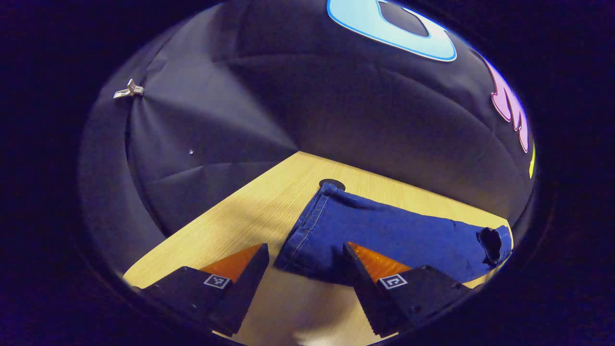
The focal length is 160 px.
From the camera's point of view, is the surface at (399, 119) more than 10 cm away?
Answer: Yes.
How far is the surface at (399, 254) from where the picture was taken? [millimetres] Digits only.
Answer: 169
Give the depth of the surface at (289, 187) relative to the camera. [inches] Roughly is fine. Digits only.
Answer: 12
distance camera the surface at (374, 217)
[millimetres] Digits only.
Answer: 233
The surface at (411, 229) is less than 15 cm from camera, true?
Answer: No.
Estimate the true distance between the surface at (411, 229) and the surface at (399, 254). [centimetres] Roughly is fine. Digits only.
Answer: 7
